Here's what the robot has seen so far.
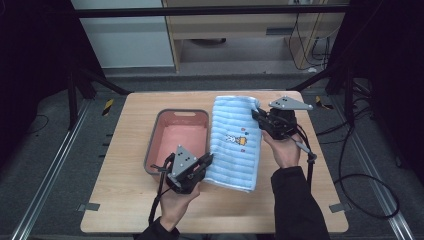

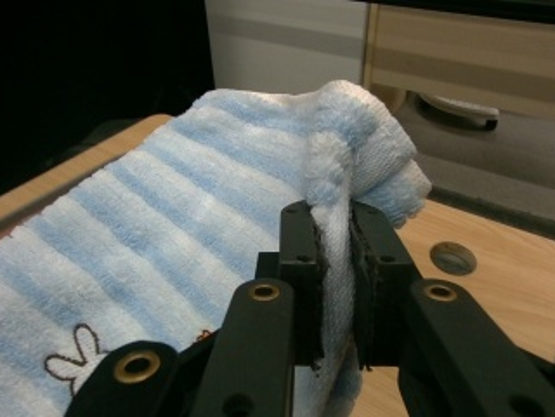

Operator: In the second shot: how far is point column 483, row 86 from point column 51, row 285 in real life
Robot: 1379 millimeters
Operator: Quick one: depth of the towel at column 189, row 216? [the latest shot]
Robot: 147 millimeters
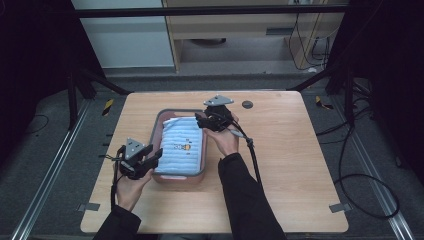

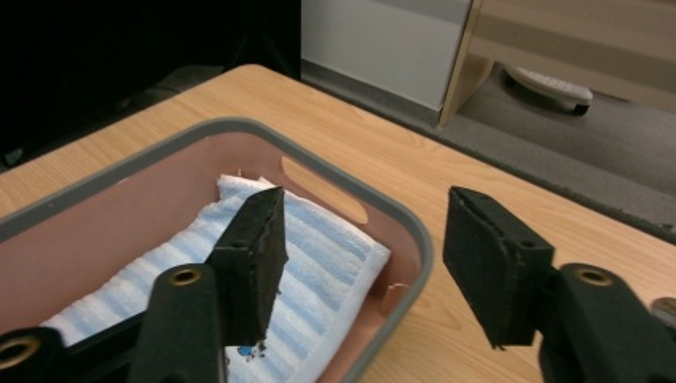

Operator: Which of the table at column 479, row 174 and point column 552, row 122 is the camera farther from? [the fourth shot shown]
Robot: point column 552, row 122
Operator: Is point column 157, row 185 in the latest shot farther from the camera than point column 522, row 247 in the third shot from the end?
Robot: no
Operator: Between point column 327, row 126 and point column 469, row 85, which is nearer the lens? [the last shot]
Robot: point column 327, row 126
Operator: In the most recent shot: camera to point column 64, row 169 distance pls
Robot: 340 millimeters
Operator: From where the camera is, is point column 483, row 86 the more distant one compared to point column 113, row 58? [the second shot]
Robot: no
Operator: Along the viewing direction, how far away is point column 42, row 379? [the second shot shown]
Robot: 110 millimeters
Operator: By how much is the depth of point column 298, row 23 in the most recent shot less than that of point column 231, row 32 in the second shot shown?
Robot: 340 millimeters
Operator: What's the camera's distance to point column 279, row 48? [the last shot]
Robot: 1316 millimeters
